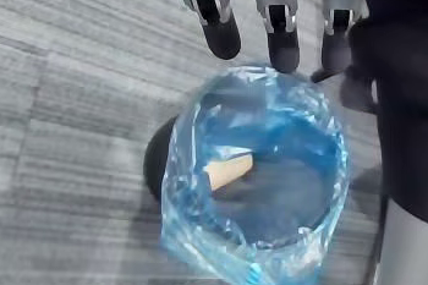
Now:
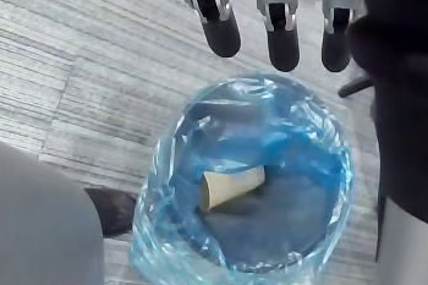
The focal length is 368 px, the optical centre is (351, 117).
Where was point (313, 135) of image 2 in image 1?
[312, 118]
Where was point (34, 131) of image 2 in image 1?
[11, 132]
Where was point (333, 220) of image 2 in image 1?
[335, 196]
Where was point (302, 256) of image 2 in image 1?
[311, 230]
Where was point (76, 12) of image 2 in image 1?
[43, 5]
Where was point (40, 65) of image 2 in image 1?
[11, 62]
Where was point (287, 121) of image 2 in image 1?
[288, 107]
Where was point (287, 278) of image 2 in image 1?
[299, 251]
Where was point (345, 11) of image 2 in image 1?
on the gripper
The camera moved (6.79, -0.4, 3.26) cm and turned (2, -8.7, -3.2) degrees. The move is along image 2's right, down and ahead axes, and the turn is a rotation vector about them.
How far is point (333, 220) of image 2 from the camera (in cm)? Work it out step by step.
Match in image 1: (335, 196)
Lens distortion: small
Without the rotation = (335, 196) rotated by (-2, 8.7, 3.2) degrees = (386, 210)
Parallax in x = 386 - 333 = 53 px
Pixels from centre = 386 - 351 = 35 px
Depth = (focal length * move right - pixels from centre * move ahead) / parallax = (368 * 6.79 - 35 * 3.26) / 53 = (2498.72 - 114.1) / 53 = 2384.62 / 53 = 45.0 cm
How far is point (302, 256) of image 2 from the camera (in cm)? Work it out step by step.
Match in image 1: (311, 230)
Lens distortion: small
Without the rotation = (311, 230) rotated by (-2, 8.7, 3.2) degrees = (360, 243)
Parallax in x = 360 - 302 = 58 px
Pixels from centre = 360 - 351 = 9 px
Depth = (focal length * move right - pixels from centre * move ahead) / parallax = (368 * 6.79 - 9 * 3.26) / 58 = (2498.72 - 29.34) / 58 = 2469.38 / 58 = 42.6 cm
